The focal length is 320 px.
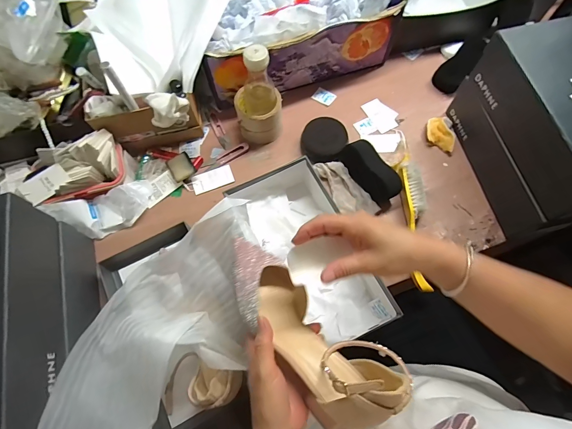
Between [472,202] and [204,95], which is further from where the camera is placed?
[204,95]

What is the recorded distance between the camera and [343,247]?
36.1 centimetres

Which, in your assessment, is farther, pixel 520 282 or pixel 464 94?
pixel 464 94

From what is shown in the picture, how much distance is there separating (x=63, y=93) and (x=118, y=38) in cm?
13.8

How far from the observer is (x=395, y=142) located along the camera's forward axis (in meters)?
0.642

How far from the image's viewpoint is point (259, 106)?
1.946ft

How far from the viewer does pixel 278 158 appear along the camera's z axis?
64.5cm

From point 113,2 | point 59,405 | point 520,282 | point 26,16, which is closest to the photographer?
point 520,282

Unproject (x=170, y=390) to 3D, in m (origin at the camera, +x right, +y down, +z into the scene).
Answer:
(-0.179, 0.273, 0.486)

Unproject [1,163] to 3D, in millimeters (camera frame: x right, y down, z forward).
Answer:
(-536, -96, 593)

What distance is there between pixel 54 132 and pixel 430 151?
0.698m

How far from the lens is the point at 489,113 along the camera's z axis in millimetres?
548

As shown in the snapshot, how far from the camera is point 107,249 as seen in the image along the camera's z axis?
22.46 inches

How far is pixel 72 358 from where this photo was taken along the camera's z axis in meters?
0.406

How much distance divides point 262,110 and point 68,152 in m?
0.347

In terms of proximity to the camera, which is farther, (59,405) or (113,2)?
(113,2)

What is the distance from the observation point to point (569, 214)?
454 millimetres

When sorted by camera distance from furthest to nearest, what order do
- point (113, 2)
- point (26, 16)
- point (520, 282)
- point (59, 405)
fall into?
point (113, 2)
point (26, 16)
point (59, 405)
point (520, 282)

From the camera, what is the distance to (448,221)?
1.921ft

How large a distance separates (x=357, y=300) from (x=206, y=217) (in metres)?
0.280

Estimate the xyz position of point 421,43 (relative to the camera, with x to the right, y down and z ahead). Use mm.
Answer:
(297, -376, 705)

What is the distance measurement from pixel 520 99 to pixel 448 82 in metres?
0.178

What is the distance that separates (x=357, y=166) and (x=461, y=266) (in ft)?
0.993
